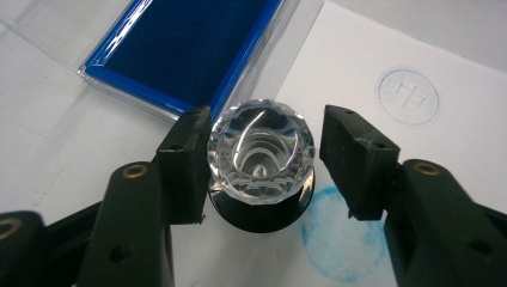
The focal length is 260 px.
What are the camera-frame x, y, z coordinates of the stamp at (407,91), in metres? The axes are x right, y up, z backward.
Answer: (0.100, 0.033, -0.166)
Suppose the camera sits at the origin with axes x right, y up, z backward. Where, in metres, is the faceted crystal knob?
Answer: (0.000, 0.006, -0.100)
